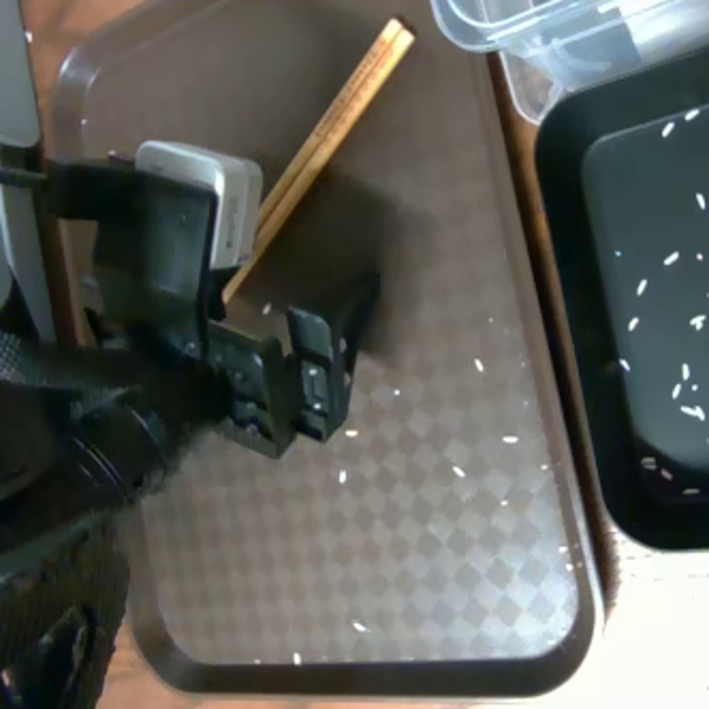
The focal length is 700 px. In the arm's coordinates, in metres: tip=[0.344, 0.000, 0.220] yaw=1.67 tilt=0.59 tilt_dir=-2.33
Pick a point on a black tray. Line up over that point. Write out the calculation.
Black tray: pixel (601, 165)
Where the gripper would land: (673, 405)
Gap right in the image ≈ -0.030 m
Gap up in the image ≈ 0.108 m
Image right, in the arm's axes = (cos(yaw), sin(yaw)) = (cos(1.67), sin(1.67)) = (-0.099, 0.995)
Image up, in the arm's axes = (-sin(yaw), cos(yaw)) = (-0.995, -0.099)
Move = gap right * image right + gap up * image up = -0.030 * (-0.099, 0.995) + 0.108 * (-0.995, -0.099) = (-0.104, -0.041) m
New position = tip + move = (0.344, 0.000) + (-0.104, -0.041) = (0.240, -0.041) m
Distance to move = sqrt((-0.104)^2 + (-0.041)^2) = 0.112 m
Lined up before moving (within 0.02 m)? 0.112 >= 0.02, so no
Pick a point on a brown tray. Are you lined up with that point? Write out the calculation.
Brown tray: pixel (406, 573)
Where the gripper would land: (673, 405)
Gap right in the image ≈ -0.132 m
Gap up in the image ≈ -0.093 m
Image right, in the arm's axes = (cos(yaw), sin(yaw)) = (cos(1.67), sin(1.67)) = (-0.099, 0.995)
Image up, in the arm's axes = (-sin(yaw), cos(yaw)) = (-0.995, -0.099)
Move = gap right * image right + gap up * image up = -0.132 * (-0.099, 0.995) + (-0.093) * (-0.995, -0.099) = (0.106, -0.122) m
New position = tip + move = (0.344, 0.000) + (0.106, -0.122) = (0.450, -0.122) m
Distance to move = sqrt(0.106^2 + (-0.122)^2) = 0.162 m
Lined up (within 0.02 m)? 0.162 >= 0.02, so no
